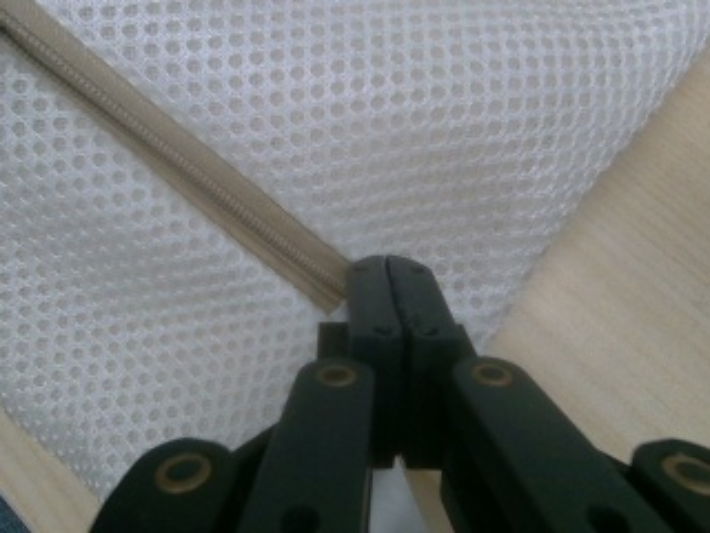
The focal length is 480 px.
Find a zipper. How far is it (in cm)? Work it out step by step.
Position in the image: (194, 167)
Edge pixels: (144, 159), (174, 123)
Apparent span = √((174 − 144)² + (159 − 123)²) = 47 px
Real span ≈ 1.1 cm
Distance = focal length × real span ÷ apparent span = 480 × 1.1 ÷ 47 = 11.2 cm
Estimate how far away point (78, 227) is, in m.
0.100
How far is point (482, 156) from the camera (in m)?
0.108
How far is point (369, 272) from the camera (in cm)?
9.0
